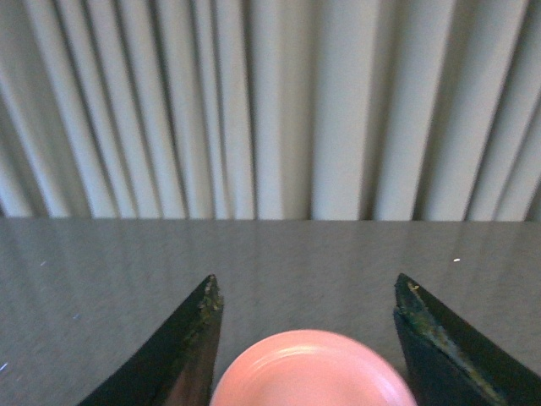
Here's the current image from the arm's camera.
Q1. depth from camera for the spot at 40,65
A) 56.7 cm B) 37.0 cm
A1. A) 56.7 cm

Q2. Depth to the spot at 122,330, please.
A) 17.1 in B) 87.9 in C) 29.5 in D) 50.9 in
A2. A) 17.1 in

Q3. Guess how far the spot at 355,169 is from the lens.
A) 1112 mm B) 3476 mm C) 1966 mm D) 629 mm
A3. D) 629 mm

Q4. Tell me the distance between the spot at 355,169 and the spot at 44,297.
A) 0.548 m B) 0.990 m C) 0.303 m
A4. A) 0.548 m

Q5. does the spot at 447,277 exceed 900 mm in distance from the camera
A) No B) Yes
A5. A) No

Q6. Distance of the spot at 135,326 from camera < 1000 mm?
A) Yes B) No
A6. A) Yes

